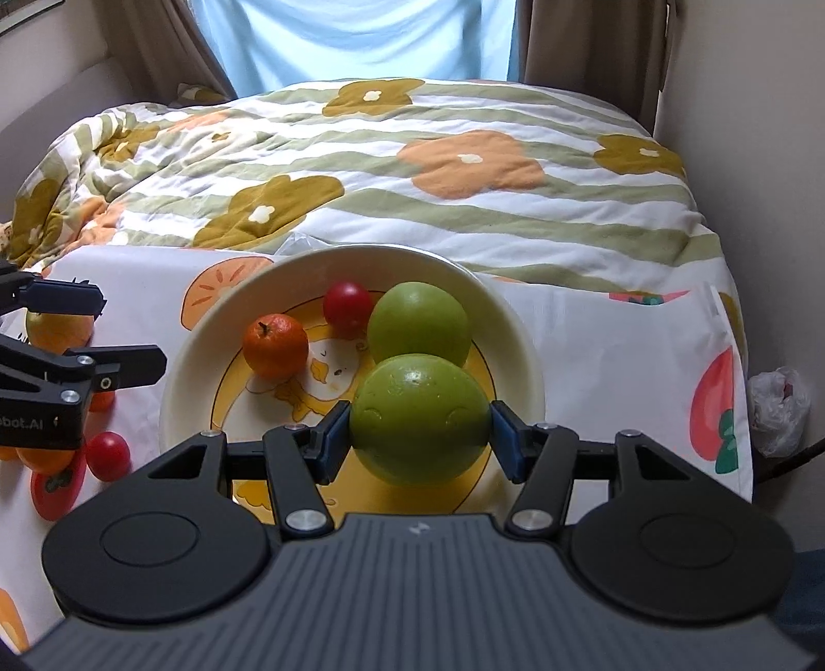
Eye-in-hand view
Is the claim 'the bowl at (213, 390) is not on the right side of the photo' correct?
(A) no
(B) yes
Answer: B
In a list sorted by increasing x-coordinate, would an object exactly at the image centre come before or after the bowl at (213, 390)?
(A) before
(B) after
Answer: B
